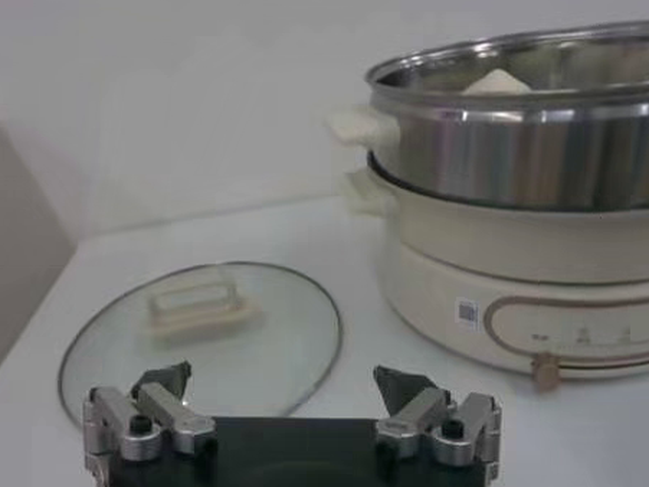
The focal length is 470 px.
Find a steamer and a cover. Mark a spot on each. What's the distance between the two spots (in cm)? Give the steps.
Steamer: pixel (551, 150), depth ≈ 27.8 cm
Cover: pixel (202, 337), depth ≈ 47.6 cm
Offset in the image plane ≈ 27.4 cm
Depth offset = 47.6 - 27.8 = 19.8 cm
Straight-line distance = √(offset in the image plane² + depth offset²) = √(27.4² + 19.8²) = 33.8 cm
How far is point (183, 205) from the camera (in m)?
0.742
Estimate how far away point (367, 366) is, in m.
0.410
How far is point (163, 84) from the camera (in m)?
0.656
